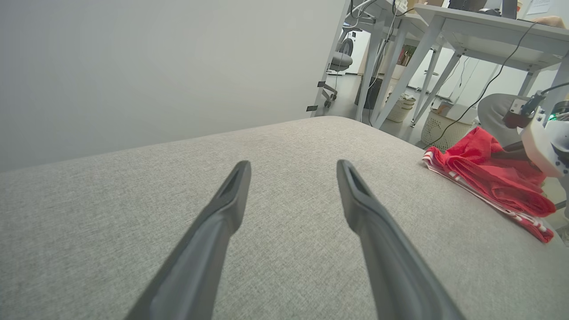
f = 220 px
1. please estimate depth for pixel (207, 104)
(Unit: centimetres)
52 centimetres
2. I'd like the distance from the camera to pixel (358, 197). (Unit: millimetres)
82 millimetres
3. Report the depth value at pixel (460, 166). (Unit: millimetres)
331 millimetres
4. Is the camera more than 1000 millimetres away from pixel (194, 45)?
no
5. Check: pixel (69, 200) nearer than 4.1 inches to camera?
no
